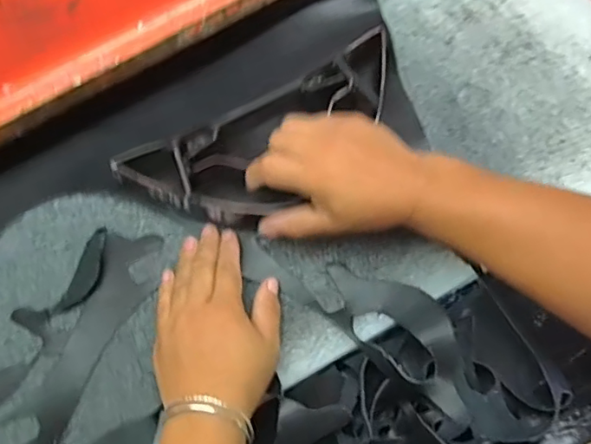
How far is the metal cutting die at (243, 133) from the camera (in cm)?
48.0
